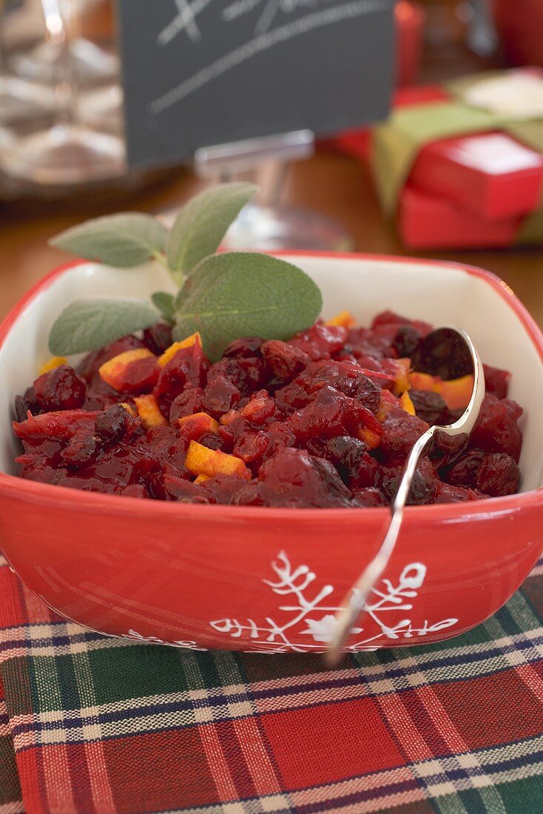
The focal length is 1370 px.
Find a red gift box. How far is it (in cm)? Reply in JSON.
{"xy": [448, 224], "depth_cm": 76.6}
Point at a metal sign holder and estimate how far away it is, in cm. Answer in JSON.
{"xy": [268, 206], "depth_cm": 84.4}
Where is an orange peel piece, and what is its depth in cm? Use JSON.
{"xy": [213, 462], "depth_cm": 46.4}
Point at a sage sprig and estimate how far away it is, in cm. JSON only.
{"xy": [195, 276], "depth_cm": 53.1}
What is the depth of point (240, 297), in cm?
52.7
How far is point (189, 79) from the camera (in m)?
0.71
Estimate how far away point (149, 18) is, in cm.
67.9
